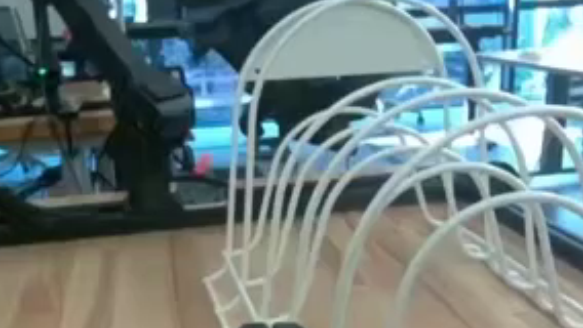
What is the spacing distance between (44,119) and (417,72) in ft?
5.28

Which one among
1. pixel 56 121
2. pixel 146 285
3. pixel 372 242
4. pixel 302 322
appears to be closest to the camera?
pixel 302 322

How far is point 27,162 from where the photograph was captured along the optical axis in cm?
207.3

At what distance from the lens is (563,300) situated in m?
0.53

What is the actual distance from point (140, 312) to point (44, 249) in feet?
0.70

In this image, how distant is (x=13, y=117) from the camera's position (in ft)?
6.32

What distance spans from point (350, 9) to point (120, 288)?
30.9cm

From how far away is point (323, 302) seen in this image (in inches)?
21.68

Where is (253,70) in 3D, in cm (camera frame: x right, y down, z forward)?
(-3.0, -7.0, 51.9)

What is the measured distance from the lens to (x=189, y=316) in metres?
0.53

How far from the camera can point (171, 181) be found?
0.74m

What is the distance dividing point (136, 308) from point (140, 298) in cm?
2.4

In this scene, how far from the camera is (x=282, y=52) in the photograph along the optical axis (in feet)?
1.76

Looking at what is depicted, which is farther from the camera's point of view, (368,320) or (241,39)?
(241,39)

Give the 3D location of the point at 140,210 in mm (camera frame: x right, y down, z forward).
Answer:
(-169, 52, 736)

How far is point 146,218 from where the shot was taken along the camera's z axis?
734 mm

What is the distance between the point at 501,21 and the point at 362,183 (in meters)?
3.82

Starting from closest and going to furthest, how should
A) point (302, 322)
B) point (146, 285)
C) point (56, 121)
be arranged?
1. point (302, 322)
2. point (146, 285)
3. point (56, 121)

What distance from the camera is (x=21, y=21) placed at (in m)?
3.17

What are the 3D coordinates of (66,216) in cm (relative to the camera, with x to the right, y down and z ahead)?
(-24.9, 5.7, 71.9)

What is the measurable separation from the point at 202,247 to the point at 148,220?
0.08 meters

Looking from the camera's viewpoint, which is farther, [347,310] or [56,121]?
[56,121]

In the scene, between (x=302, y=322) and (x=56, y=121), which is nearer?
(x=302, y=322)
